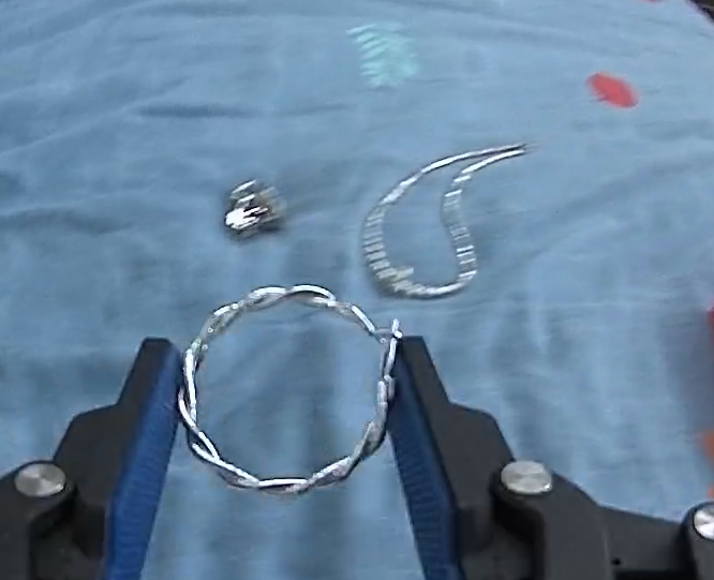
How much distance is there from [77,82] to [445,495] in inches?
16.32

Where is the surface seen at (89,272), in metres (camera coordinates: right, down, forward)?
(-0.134, -0.006, 0.314)

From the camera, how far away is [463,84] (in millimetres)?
484

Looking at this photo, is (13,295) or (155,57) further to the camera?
(155,57)

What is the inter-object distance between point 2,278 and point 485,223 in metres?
0.270

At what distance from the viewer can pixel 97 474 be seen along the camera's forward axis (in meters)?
0.082

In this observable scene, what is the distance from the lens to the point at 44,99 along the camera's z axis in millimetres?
387

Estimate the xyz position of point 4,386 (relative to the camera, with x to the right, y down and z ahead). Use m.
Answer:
(-0.158, 0.049, 0.268)

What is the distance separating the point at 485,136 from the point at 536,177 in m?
0.049

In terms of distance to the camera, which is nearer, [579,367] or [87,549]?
[87,549]

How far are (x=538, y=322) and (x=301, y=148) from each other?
177 millimetres

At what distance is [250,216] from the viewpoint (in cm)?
35.6

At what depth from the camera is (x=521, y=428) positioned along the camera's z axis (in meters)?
0.299

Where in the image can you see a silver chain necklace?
(428, 227)

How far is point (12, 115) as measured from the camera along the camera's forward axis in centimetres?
37.2

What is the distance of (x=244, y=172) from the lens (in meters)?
0.378

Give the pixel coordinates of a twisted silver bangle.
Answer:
[288, 393]

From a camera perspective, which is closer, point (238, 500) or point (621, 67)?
point (238, 500)

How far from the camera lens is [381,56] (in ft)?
1.614
